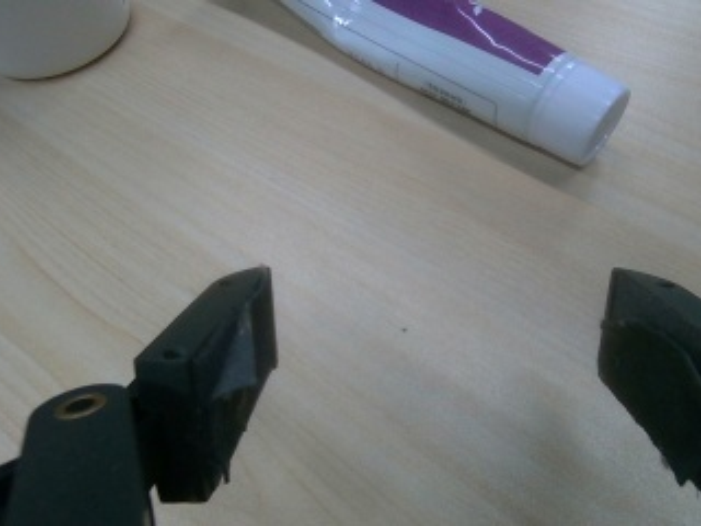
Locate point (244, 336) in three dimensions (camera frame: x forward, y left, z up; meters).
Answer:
(0.083, 0.018, -0.012)

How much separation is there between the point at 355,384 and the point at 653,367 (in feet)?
0.26

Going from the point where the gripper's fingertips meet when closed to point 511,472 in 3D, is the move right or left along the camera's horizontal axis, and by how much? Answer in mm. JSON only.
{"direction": "right", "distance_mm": 22}

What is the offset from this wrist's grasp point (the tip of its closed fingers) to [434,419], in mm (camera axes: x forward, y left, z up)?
(16, -4, -36)

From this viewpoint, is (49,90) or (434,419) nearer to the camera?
(434,419)

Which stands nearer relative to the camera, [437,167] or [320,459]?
[320,459]

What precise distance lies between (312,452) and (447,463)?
1.41 inches

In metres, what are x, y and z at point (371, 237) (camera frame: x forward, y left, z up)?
(0.157, -0.007, 0.008)

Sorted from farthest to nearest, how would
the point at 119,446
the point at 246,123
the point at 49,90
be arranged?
1. the point at 49,90
2. the point at 246,123
3. the point at 119,446

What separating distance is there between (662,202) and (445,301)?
0.265 ft

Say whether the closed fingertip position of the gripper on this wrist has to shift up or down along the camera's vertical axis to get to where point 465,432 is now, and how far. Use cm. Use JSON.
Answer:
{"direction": "down", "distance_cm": 3.9}

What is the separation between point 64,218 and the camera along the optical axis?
18.0cm

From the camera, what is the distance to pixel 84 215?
18.0 cm

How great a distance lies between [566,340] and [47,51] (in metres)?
0.23

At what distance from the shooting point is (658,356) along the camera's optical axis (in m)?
0.07

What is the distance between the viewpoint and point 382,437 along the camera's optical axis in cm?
12.7

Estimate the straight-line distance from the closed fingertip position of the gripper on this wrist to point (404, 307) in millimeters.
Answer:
33

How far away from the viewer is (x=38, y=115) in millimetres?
210

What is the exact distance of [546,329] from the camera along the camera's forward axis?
0.13 metres

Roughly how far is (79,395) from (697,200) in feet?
0.57

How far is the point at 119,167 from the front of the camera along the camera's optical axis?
18.9 centimetres

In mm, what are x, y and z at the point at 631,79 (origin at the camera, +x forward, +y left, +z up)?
(175, -110, 72)

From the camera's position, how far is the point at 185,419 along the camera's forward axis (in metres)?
0.07

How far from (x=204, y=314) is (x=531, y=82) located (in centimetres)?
12.2

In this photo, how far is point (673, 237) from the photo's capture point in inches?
5.56

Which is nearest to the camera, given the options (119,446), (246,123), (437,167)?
(119,446)

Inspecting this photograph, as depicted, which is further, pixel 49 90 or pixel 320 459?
pixel 49 90
